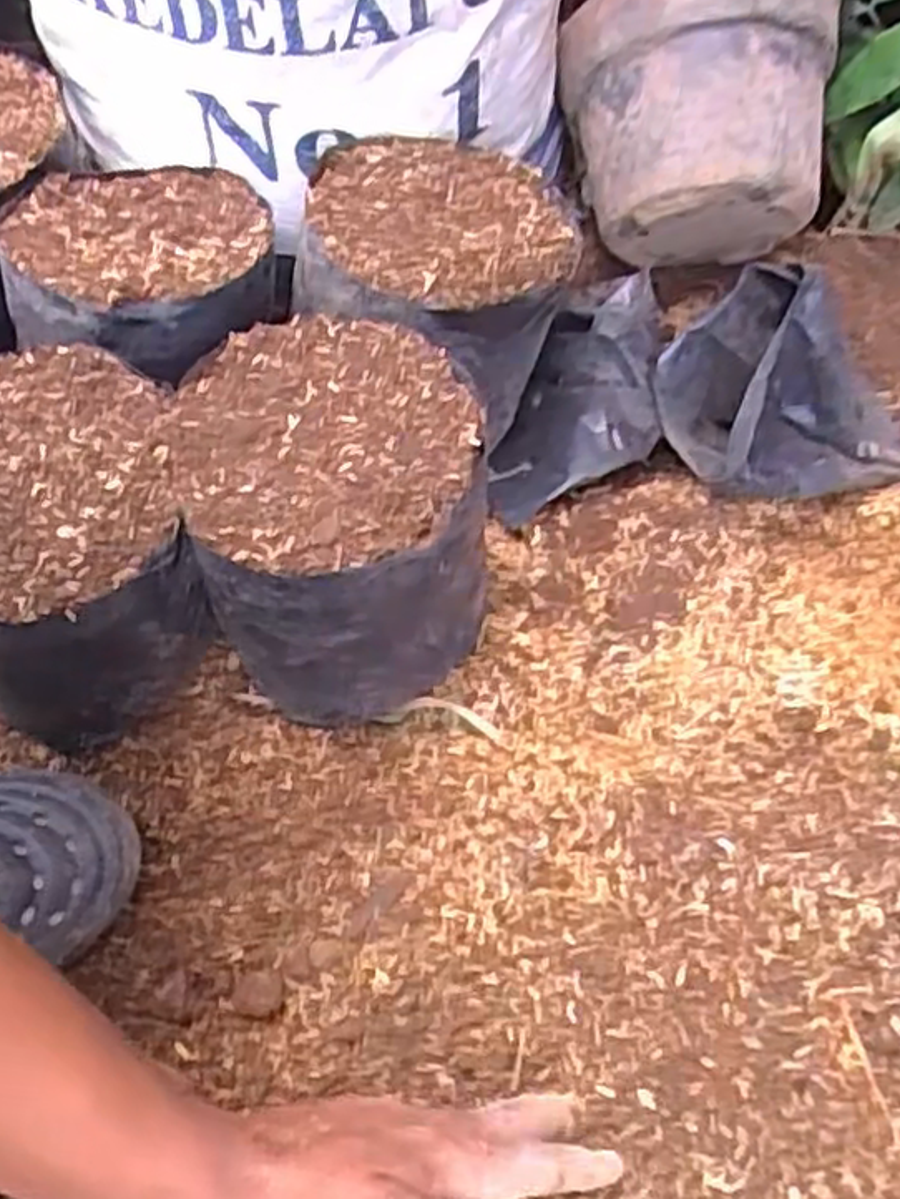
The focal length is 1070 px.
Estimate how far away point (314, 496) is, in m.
0.503
